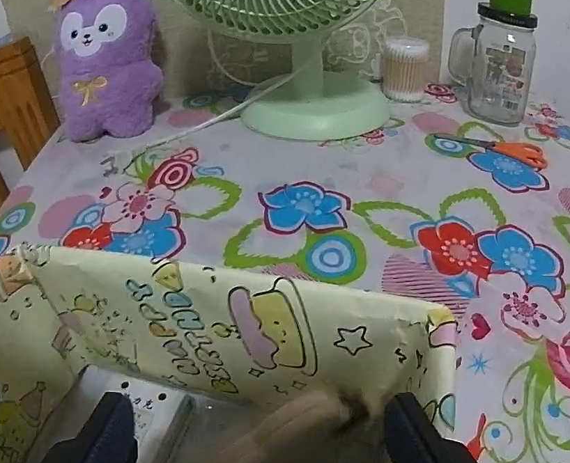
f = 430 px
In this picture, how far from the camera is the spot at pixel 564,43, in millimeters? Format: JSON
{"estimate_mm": 528}
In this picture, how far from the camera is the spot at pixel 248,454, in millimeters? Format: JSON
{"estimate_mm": 147}
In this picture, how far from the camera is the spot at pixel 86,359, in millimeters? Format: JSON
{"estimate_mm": 215}
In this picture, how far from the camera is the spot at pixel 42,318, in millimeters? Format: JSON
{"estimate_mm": 186}
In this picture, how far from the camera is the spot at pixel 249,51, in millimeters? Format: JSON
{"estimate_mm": 545}
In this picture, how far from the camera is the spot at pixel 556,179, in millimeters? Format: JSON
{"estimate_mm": 374}
